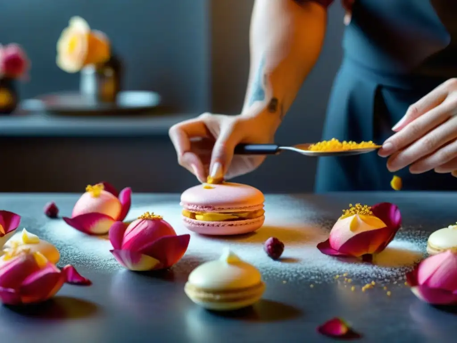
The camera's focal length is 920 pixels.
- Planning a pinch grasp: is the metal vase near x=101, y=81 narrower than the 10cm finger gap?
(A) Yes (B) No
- (A)
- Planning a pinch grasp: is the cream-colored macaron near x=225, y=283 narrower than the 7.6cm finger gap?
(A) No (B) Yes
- (B)
